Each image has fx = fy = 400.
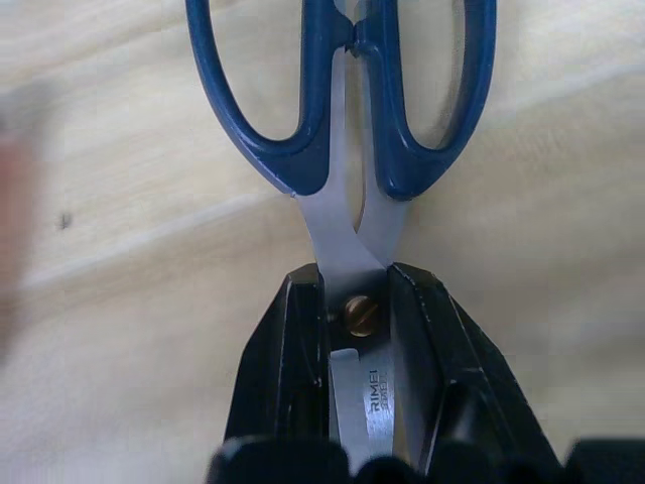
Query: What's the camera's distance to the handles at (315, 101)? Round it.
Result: 10 cm
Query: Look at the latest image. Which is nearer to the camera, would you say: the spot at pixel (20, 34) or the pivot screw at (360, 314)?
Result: The pivot screw at (360, 314)
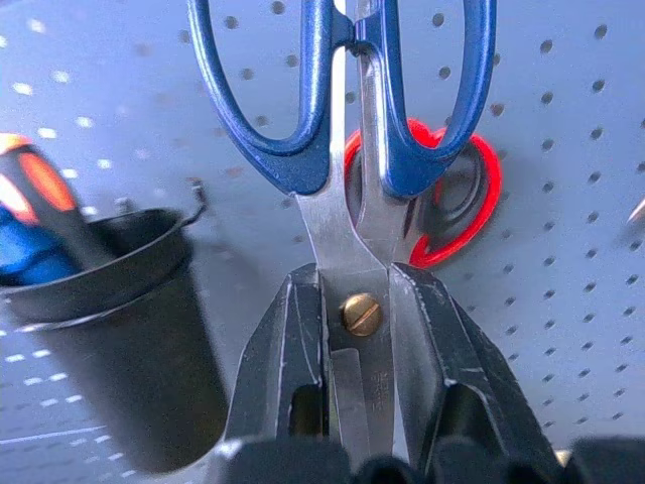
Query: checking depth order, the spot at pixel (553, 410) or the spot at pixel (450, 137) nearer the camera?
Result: The spot at pixel (450, 137)
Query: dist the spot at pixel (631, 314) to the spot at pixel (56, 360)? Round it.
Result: 32 cm
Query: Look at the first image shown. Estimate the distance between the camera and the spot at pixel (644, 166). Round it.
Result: 11 cm
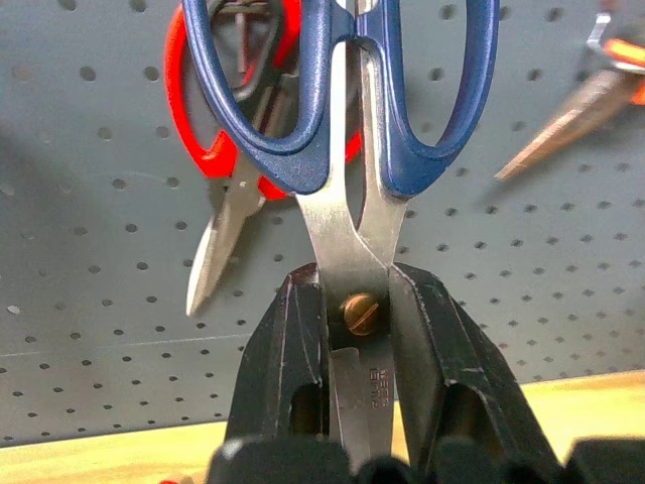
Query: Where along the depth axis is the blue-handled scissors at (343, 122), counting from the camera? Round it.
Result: 9 cm
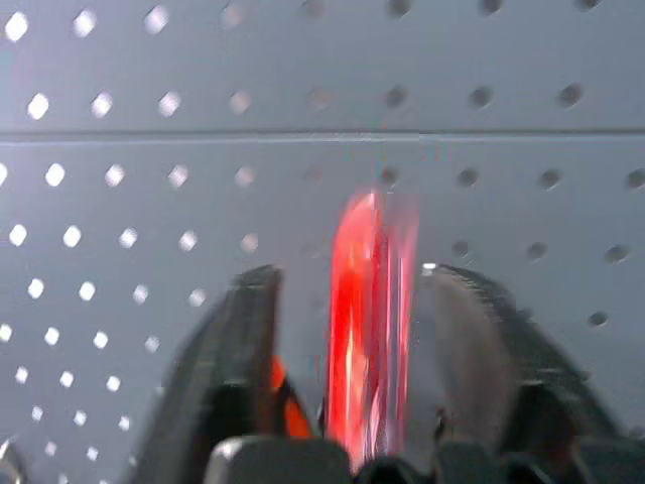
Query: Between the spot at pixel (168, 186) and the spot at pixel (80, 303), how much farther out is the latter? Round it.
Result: 2 cm
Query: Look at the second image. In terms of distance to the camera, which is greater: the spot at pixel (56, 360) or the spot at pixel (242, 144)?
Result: The spot at pixel (56, 360)
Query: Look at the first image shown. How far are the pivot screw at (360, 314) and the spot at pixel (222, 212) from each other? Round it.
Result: 6 cm
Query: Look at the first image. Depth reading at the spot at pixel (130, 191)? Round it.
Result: 13 cm
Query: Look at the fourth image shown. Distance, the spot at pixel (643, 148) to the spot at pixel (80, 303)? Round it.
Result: 21 cm
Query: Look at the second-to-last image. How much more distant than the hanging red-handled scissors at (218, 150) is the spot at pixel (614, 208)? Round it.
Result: 6 cm
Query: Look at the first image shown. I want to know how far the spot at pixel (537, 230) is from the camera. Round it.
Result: 11 cm
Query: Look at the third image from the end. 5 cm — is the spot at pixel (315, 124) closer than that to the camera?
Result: No
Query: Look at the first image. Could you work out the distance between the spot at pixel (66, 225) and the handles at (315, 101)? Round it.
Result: 9 cm
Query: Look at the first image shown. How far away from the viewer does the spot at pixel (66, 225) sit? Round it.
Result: 13 cm
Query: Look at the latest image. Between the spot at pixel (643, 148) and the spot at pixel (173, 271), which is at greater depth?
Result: The spot at pixel (173, 271)
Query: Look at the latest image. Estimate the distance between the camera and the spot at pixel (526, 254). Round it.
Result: 13 cm
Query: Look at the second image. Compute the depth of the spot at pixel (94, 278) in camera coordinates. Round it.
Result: 15 cm
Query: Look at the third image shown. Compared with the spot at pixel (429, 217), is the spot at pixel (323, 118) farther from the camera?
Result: No
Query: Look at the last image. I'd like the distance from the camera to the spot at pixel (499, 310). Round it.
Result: 8 cm
